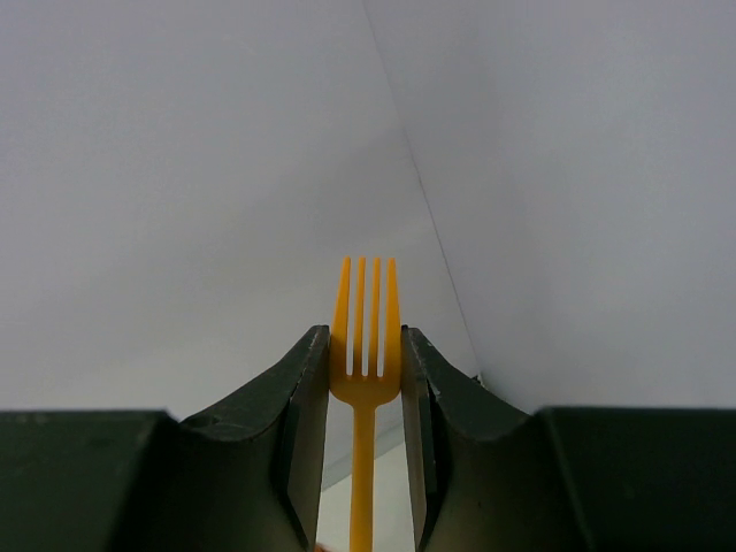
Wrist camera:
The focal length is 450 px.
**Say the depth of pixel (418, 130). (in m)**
0.345 m

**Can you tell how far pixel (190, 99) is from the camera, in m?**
0.305 m

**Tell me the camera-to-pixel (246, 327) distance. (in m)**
0.388 m

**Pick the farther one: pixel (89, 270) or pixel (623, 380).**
pixel (89, 270)

